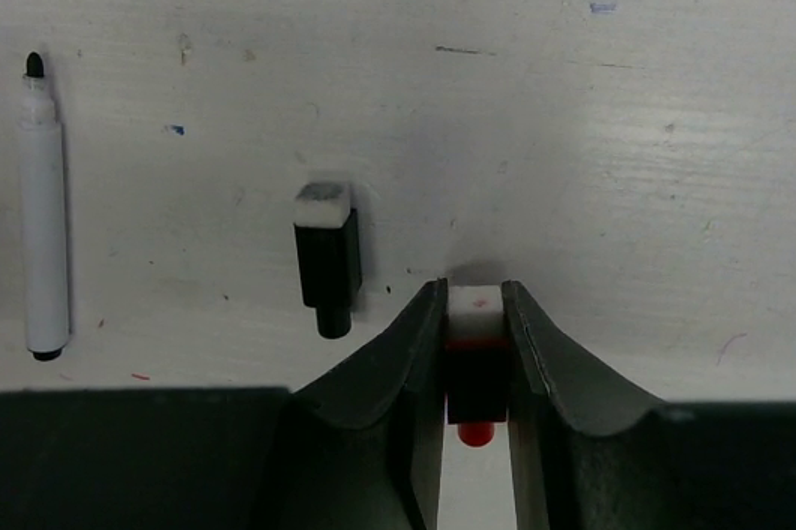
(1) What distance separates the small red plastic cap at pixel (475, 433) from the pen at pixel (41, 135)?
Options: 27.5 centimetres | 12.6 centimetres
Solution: 12.6 centimetres
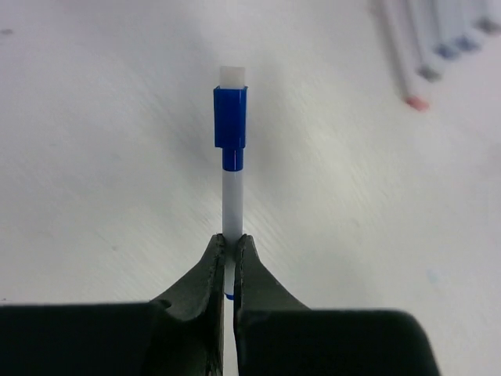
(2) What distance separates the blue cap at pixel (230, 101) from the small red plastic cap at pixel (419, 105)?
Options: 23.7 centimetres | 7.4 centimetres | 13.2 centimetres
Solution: 13.2 centimetres
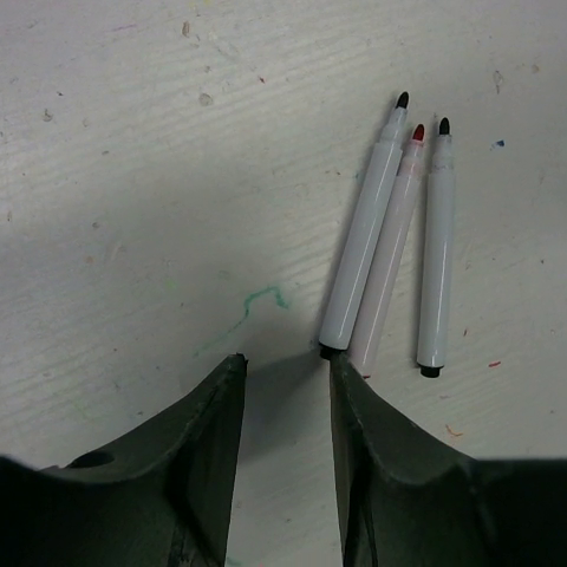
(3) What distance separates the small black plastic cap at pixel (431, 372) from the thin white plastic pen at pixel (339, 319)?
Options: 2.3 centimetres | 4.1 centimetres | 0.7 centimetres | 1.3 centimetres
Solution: 4.1 centimetres
